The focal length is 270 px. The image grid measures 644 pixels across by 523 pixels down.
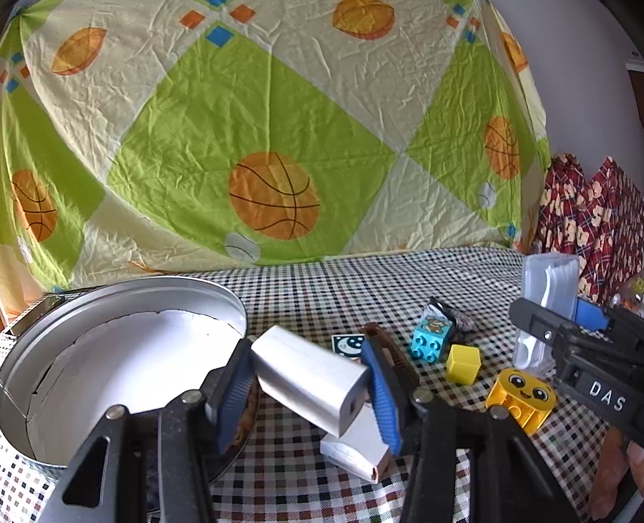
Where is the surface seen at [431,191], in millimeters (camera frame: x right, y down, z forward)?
(226, -146, 508)

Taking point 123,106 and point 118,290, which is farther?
point 123,106

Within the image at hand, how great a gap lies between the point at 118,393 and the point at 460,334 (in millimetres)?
358

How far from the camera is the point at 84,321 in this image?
230 mm

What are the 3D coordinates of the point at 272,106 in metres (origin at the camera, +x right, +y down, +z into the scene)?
(-0.077, -0.255, 0.381)

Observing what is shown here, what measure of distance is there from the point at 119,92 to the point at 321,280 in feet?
1.62

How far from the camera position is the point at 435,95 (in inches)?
17.22

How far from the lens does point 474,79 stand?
438mm

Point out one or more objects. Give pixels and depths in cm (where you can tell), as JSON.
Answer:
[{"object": "yellow face block", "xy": [521, 398], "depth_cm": 14.3}, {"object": "white box", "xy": [359, 447], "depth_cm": 13.2}, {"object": "round metal tin", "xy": [17, 363]}, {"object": "small yellow cube", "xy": [463, 363], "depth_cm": 20.4}, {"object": "basketball-print sheet", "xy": [249, 131], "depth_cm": 38.5}, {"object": "turquoise stud brick", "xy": [429, 342], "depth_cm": 23.8}]

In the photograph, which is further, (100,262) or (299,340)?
(100,262)

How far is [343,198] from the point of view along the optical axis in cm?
47.3

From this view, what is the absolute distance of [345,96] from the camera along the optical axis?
0.40 m

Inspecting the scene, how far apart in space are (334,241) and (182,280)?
298mm

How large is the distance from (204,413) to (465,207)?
24.18 inches

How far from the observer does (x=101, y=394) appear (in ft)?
0.54

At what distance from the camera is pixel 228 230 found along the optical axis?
449mm

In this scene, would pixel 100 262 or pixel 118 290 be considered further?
pixel 100 262

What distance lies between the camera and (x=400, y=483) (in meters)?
0.12
